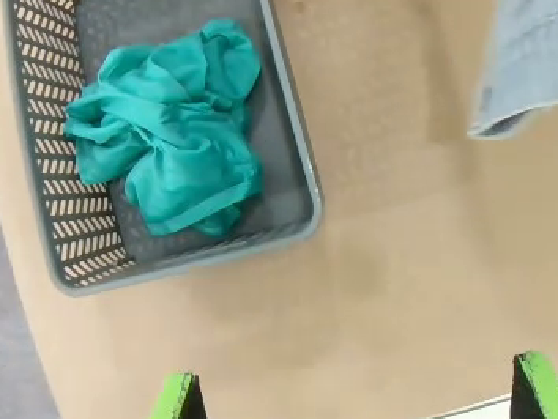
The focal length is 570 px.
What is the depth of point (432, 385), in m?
0.514
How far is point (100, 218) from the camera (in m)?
0.505
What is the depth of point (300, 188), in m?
0.514
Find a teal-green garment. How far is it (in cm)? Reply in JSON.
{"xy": [163, 115], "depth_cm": 40.0}
